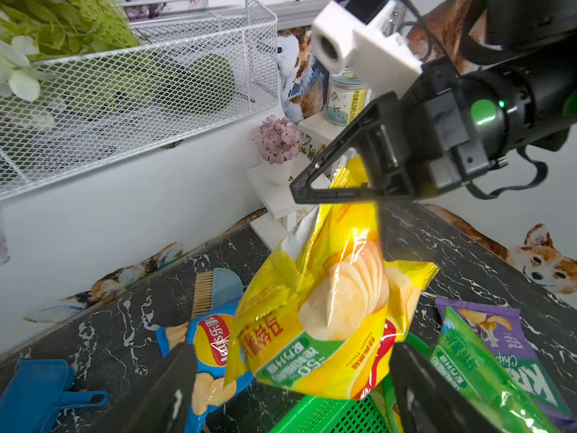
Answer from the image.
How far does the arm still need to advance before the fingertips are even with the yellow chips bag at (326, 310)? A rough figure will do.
7 centimeters
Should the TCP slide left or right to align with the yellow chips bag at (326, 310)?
right
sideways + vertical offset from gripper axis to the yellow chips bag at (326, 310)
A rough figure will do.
right 2 centimeters; down 5 centimeters
